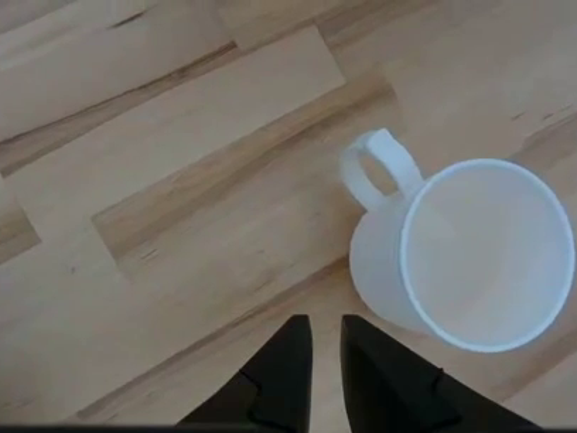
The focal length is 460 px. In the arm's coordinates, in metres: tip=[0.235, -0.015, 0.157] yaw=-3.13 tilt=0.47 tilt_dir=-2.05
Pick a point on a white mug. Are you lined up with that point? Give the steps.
White mug: pixel (470, 255)
Going straight down, the gripper lands at: (242, 309)
Gap right in the image ≈ 0.127 m
Gap up in the image ≈ 0.031 m
Image right, in the arm's axes = (cos(yaw), sin(yaw)) = (cos(-3.13), sin(-3.13)) = (-1.000, -0.012)
Image up, in the arm's axes = (-sin(yaw), cos(yaw)) = (0.012, -1.000)
Move = gap right · image right + gap up · image up = 0.127 · (-1.000, -0.012) + 0.031 · (0.012, -1.000) = (-0.127, -0.033) m
Goal = tip + move = (0.235, -0.015) + (-0.127, -0.033) = (0.108, -0.048) m
Length of the move = √((-0.127)² + (-0.033)²) = 0.131 m
Lined up (within 0.02 m)? 0.131 ≥ 0.02, so no
